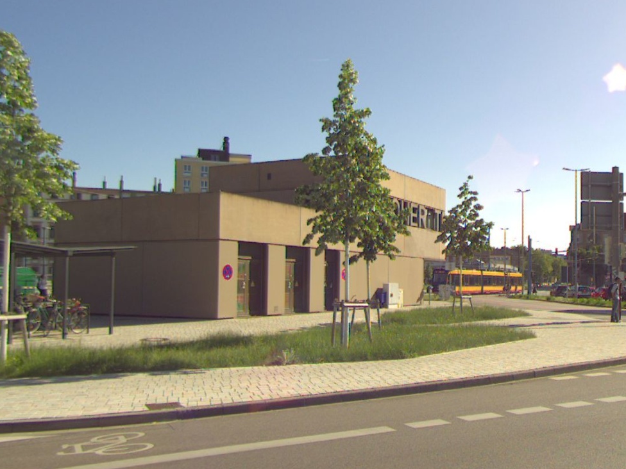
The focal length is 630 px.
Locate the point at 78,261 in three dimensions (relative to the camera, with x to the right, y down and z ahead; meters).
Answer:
(-9.51, 1.09, 28.11)

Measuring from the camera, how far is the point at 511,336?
51.1 ft

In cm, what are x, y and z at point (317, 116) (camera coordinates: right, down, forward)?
(14, -246, 1408)

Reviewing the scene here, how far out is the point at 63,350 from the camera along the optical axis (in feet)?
40.5

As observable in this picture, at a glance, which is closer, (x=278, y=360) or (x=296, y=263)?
(x=278, y=360)

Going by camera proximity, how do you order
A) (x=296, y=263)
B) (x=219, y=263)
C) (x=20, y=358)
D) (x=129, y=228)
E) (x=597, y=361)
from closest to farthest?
(x=597, y=361) → (x=20, y=358) → (x=219, y=263) → (x=129, y=228) → (x=296, y=263)

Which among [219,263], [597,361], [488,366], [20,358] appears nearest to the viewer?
[488,366]

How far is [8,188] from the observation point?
12.6m

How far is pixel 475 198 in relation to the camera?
2615 cm

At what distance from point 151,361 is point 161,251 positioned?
563 inches

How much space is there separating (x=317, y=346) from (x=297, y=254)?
16421 millimetres

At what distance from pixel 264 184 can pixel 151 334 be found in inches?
737

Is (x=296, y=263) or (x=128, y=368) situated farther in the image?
(x=296, y=263)

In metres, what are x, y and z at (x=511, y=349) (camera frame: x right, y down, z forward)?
(3.95, 2.21, 12.11)

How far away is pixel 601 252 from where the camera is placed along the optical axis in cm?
2481

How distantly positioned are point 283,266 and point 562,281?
40.0 m

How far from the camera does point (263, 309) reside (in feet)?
86.5

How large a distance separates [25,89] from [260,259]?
1451 cm

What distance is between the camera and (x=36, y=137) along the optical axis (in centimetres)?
1222

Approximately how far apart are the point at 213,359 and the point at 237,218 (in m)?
13.6

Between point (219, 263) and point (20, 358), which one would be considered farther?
point (219, 263)

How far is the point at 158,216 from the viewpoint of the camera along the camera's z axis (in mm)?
25677

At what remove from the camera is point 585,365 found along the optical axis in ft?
32.8
